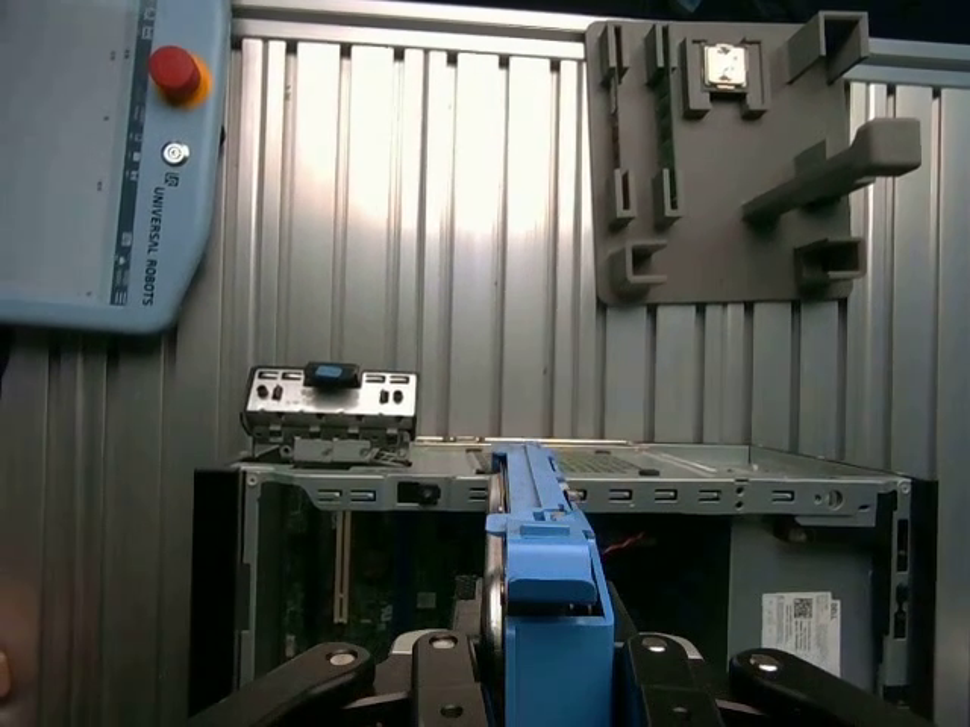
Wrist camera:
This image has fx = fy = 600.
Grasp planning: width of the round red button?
28 mm

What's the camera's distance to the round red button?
381 mm

